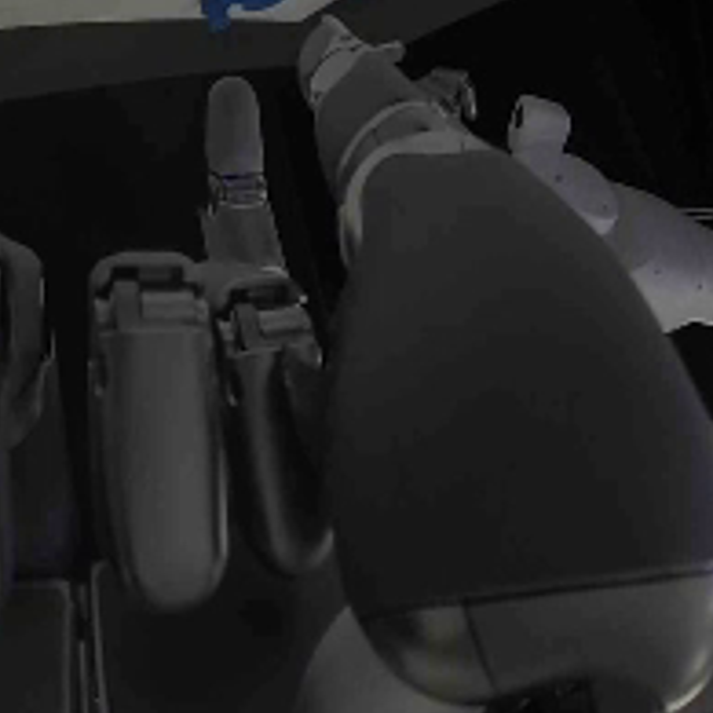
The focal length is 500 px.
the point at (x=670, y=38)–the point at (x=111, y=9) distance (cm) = 118
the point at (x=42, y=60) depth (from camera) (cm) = 28
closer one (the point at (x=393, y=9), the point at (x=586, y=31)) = point at (x=393, y=9)
